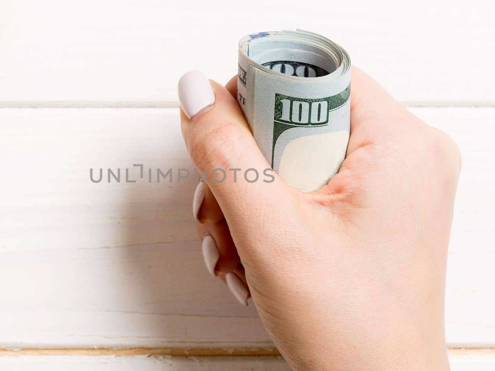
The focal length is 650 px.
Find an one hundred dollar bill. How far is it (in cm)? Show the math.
Pixel: (296, 103)
Endpoints: (278, 31), (317, 188)
Span in pixels = sqrt((317 - 278)**2 + (188 - 31)**2) = 162 px
Real span ~ 5.3 cm
Distance from the camera = focal length * real span / span in pixels = 650 * 5.3 / 162 = 21.3 cm
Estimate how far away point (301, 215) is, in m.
0.208
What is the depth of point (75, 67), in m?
0.273
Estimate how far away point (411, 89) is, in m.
0.280
